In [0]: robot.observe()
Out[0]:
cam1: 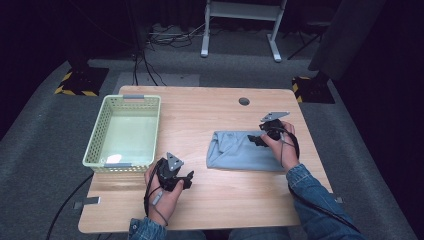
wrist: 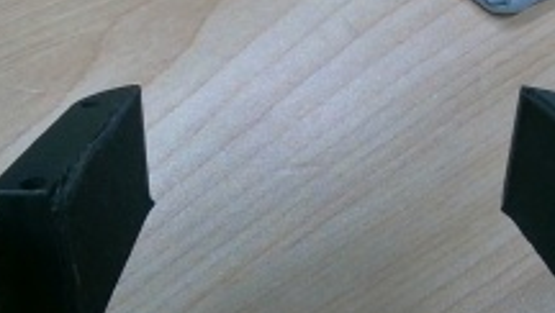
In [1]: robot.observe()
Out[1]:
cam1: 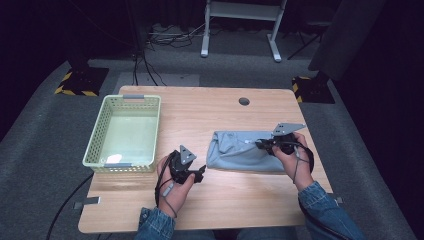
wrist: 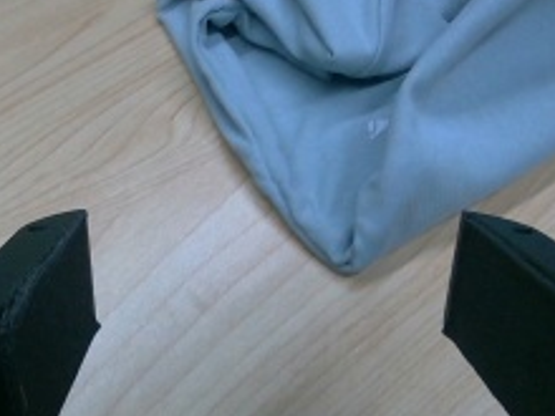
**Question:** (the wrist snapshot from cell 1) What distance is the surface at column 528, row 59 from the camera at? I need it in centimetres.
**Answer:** ~21.2 centimeters

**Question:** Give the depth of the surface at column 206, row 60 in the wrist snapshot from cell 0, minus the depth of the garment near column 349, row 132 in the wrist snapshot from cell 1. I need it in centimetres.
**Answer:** -4.0 centimeters

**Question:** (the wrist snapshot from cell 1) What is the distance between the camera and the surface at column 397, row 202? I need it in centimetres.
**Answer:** ~17.8 centimeters

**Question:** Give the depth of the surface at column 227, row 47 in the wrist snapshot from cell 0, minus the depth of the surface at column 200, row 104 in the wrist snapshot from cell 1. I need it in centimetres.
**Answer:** -4.8 centimeters

